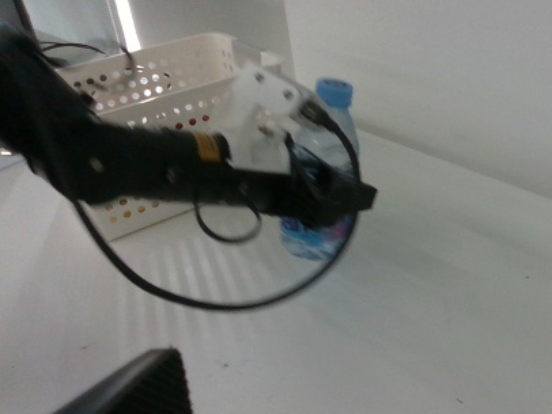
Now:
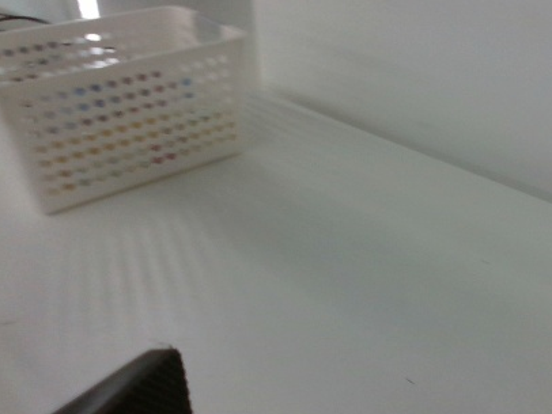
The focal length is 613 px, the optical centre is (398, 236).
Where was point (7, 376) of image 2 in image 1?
hidden
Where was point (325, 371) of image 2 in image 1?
[379, 388]
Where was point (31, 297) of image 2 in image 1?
[102, 324]
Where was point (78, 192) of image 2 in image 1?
[136, 219]
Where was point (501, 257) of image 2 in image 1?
[542, 268]
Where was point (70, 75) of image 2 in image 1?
[123, 107]
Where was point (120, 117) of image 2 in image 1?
hidden
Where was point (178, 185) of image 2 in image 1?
[228, 208]
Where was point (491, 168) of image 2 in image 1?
[528, 177]
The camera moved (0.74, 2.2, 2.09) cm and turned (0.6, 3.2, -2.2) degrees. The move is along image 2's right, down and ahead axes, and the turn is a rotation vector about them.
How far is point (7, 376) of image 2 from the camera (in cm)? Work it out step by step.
Same point in image 1: hidden, so can't triangulate
Depth by eye: about 44.3 cm
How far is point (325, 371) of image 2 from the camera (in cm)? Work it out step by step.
Same point in image 1: (379, 388)
Lens distortion: small
With the camera's turn undone = (379, 388) rotated by (-0.6, -3.2, 2.2) degrees = (339, 394)
Parallax in y = 394 - 371 = 23 px
Pixels from centre = 394 - 236 = 158 px
Depth = (focal length * move down - pixels from centre * move ahead) / parallax = (613 * 2.2 - 158 * 2.09) / 23 = (1348.6 - 330.22) / 23 = 1018.38 / 23 = 44.3 cm
